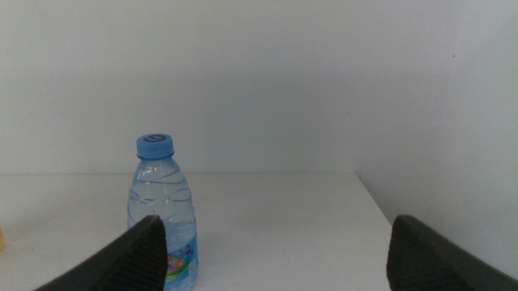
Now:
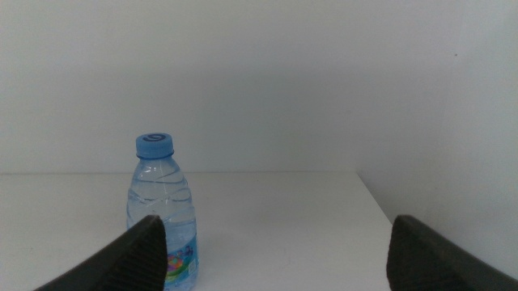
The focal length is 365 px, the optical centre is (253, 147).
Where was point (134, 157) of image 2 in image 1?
[135, 157]
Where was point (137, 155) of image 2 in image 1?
[138, 156]
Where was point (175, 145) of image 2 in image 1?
[175, 145]
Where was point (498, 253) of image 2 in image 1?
[497, 253]
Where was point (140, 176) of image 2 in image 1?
[140, 176]
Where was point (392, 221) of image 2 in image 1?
[391, 222]
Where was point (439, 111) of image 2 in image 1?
[439, 112]
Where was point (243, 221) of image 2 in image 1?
[243, 222]
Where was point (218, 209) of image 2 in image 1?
[218, 210]
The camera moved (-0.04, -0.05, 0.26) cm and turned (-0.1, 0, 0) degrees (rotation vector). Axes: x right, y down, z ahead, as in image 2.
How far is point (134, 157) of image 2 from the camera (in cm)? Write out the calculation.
Match in image 1: (135, 157)
Lens distortion: small
Corrected for the turn = (135, 157) rotated by (0.1, 0, 0) degrees = (135, 156)
Shift in x = 135 − 134 = 1 px, too small to triangulate
Estimated depth ≈ 63.1 cm
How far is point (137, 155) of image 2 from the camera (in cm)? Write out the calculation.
Match in image 1: (138, 156)
Lens distortion: small
Corrected for the turn = (138, 156) rotated by (0.1, 0, 0) degrees = (138, 155)
Shift in x = 138 − 137 = 1 px, too small to triangulate
Estimated depth ≈ 32.0 cm
